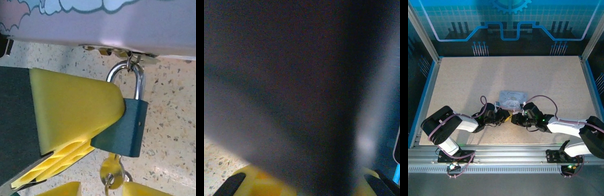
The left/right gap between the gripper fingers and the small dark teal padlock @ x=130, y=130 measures 1.2 cm right.
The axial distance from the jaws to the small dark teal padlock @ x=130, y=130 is 0.8 cm.
